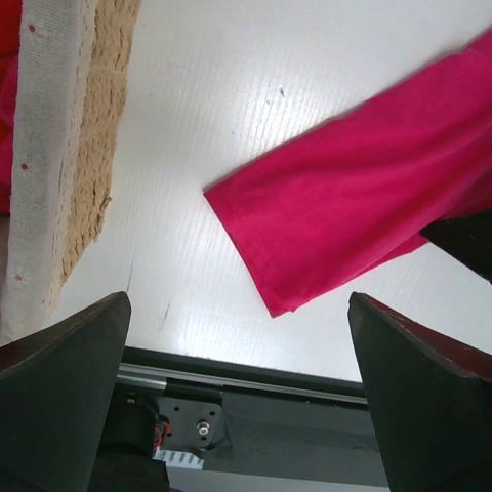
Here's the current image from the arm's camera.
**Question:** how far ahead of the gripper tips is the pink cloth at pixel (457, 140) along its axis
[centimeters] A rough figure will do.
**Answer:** 19cm

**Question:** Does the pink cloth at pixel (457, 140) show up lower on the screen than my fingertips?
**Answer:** no

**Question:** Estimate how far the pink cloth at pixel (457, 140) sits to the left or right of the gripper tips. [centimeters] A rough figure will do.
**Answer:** right: 18cm

